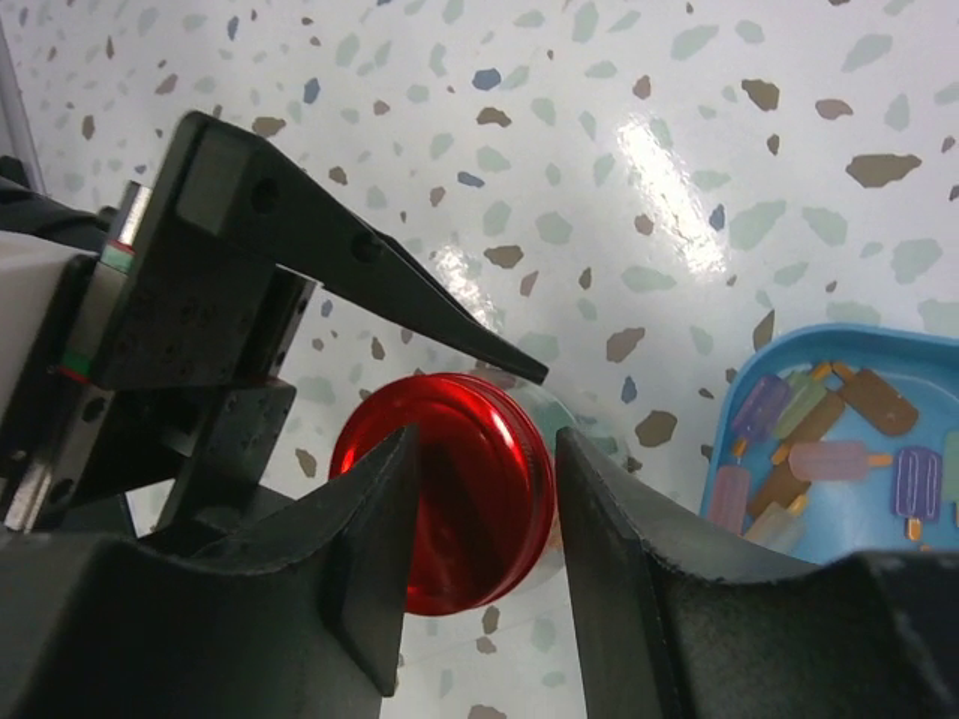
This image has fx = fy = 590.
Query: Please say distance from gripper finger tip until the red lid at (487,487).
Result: 1.2 centimeters
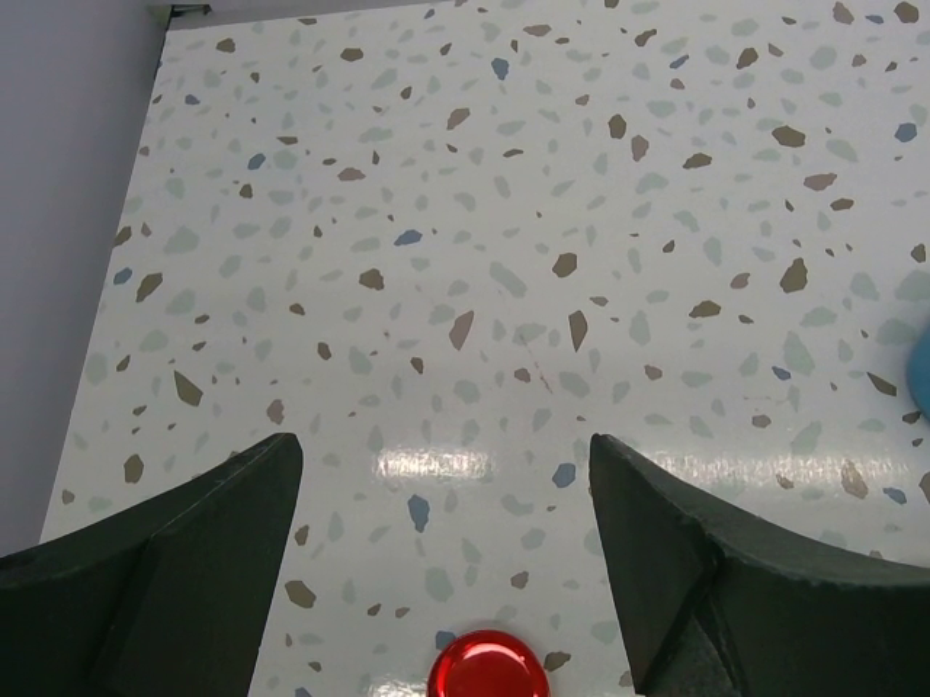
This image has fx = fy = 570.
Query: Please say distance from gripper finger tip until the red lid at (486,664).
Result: 19.9 centimeters
